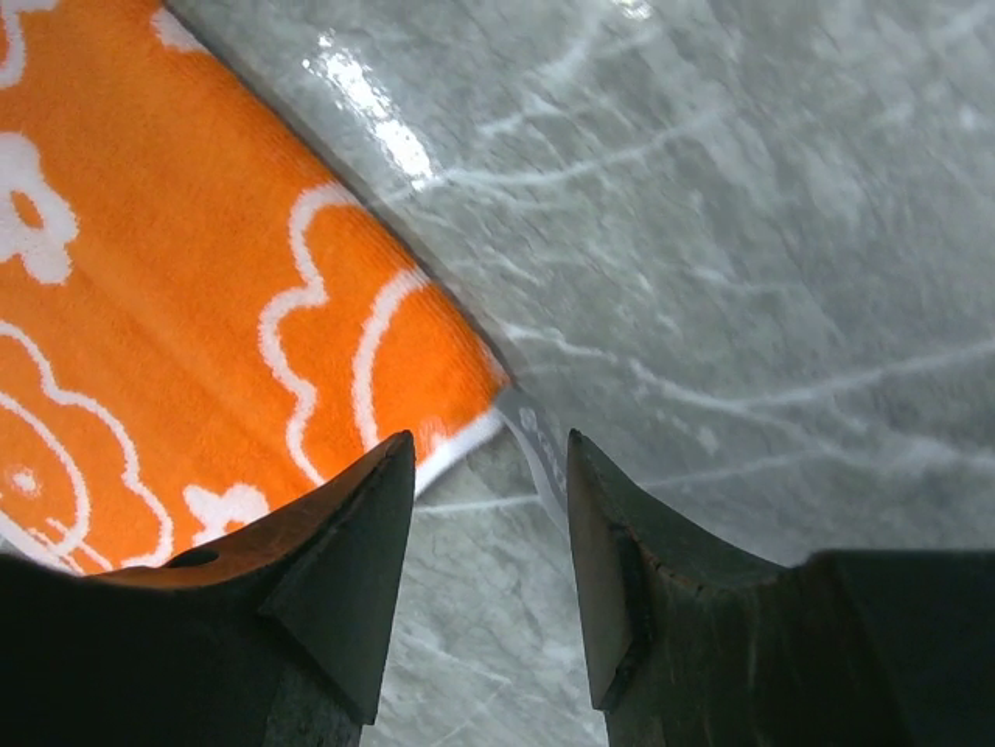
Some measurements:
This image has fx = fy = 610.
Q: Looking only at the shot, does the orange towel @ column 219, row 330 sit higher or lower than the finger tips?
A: higher
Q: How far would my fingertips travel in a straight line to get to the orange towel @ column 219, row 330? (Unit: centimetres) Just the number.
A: 10.6
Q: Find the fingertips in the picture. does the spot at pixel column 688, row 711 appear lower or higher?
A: lower
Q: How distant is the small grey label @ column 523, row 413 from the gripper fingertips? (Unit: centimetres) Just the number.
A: 4.1
